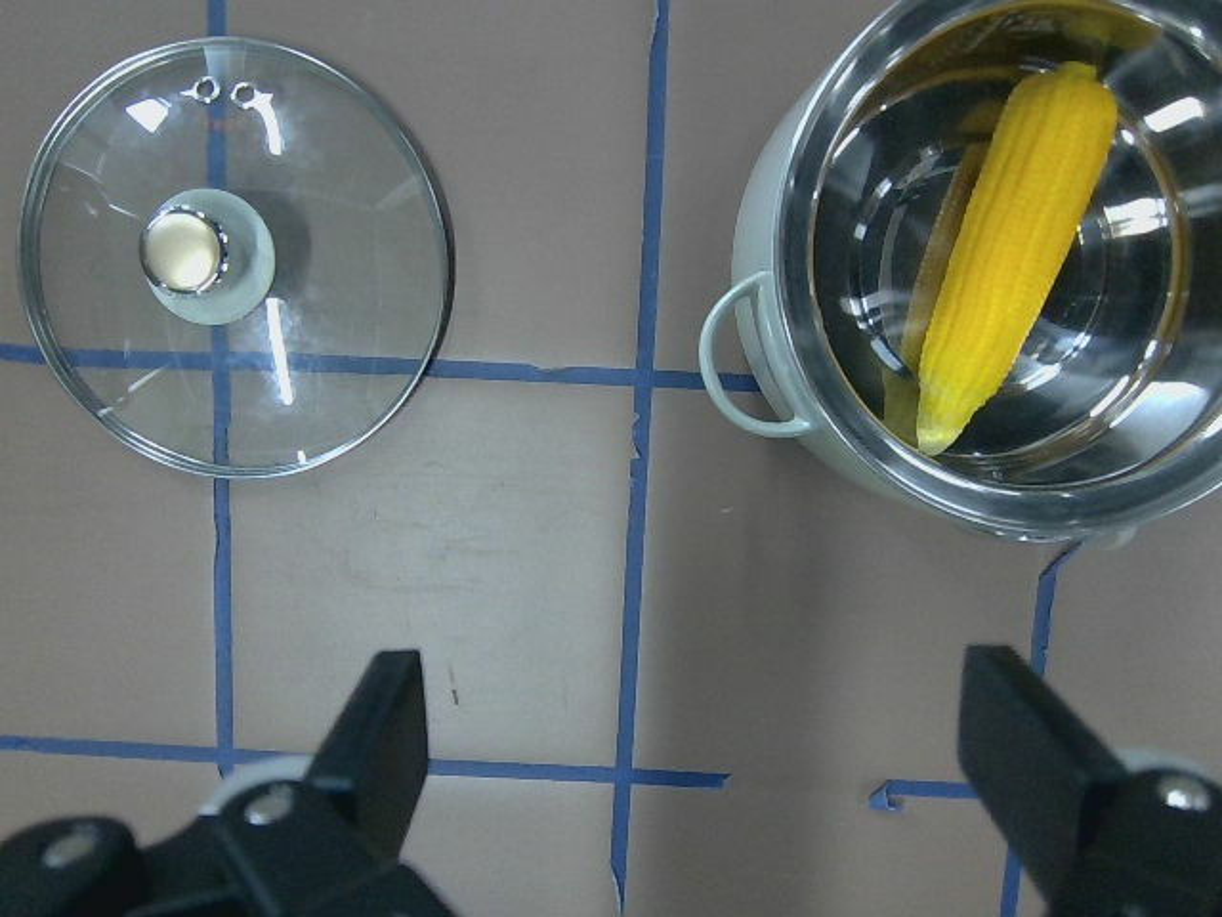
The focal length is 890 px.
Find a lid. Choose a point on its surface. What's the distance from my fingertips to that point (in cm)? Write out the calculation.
Where the fingertips would meet: pixel (690, 672), depth ≈ 15.9 cm
Lid: pixel (239, 258), depth ≈ 45.1 cm
Forward = object depth - fingertip depth = 45.1 - 15.9 = 29.2 cm
Right of the fingertips ≈ -20.7 cm
Down from the fingertips ≈ -13.8 cm
Distance = √(forward² + right² + down²) = √(29.2² + (-20.7)² + (-13.8)²) = 38.4 cm
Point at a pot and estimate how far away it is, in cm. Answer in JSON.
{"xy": [1096, 440], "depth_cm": 43.2}
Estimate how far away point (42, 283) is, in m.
0.499
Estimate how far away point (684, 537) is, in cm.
51.6
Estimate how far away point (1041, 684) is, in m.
0.128
